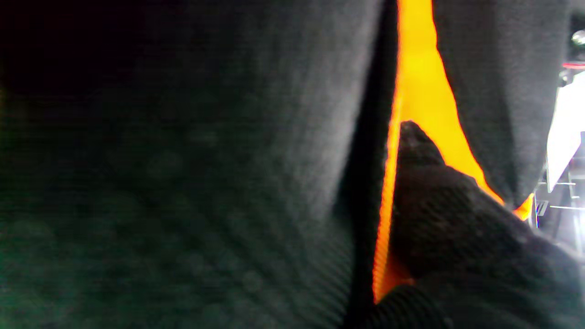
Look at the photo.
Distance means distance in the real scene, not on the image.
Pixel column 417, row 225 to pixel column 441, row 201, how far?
0.9 cm
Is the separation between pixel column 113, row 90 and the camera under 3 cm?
No
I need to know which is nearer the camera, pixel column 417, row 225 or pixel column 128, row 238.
Pixel column 128, row 238
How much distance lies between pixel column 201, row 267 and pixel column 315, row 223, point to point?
2.4 cm
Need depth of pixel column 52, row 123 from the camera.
4.2 cm
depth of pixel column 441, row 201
6.3 cm
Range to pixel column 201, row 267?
4.7 cm
